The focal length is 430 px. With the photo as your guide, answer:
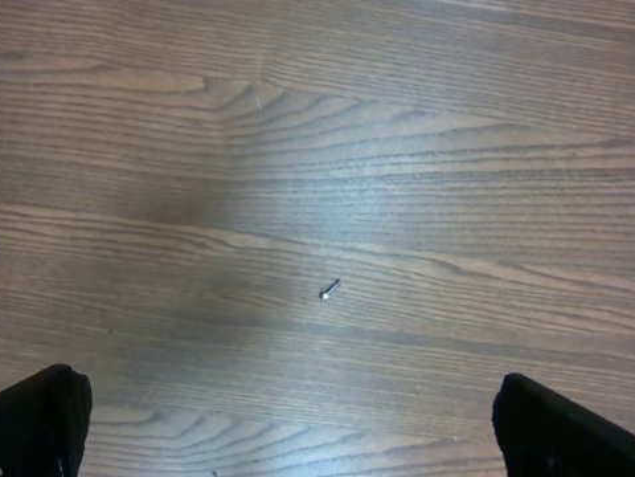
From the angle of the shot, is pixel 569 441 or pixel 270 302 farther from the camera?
pixel 270 302

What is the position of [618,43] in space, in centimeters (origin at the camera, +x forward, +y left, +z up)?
(38.9, -26.1, 17.0)

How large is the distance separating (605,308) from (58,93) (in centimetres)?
50.8

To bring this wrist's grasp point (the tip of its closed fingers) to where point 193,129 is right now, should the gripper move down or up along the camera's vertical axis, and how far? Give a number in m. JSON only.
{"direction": "up", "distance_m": 0.125}

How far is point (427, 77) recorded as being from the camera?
371 mm

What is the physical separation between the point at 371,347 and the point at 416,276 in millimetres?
73

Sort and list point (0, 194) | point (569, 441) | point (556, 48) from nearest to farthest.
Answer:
point (569, 441) < point (0, 194) < point (556, 48)

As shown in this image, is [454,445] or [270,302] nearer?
[270,302]

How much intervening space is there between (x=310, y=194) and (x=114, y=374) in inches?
8.94

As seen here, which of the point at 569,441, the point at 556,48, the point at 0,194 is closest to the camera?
the point at 569,441

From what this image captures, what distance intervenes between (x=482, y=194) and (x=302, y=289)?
0.579 ft

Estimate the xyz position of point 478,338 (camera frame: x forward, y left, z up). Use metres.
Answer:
(0.389, -0.141, -0.089)

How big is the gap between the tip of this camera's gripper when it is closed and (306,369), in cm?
28.9

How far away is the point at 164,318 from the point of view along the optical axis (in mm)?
357

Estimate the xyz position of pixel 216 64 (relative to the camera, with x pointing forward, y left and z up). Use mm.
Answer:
(351, 84, 144)

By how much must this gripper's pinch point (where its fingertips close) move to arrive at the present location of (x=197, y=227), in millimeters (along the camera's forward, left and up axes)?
(261, 94, 43)

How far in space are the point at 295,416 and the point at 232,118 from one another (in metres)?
0.261

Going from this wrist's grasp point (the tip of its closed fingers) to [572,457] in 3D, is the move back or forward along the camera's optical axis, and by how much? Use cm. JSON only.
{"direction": "back", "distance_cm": 2.1}

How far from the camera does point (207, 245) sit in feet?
1.172

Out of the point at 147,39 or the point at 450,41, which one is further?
the point at 450,41

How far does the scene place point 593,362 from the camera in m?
0.403

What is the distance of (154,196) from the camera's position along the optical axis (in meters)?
0.350

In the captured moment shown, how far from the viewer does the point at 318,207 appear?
0.366 metres

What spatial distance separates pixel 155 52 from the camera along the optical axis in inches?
13.56

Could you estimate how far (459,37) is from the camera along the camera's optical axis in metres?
0.372

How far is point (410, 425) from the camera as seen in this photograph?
38.7 cm

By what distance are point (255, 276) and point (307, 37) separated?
204 mm
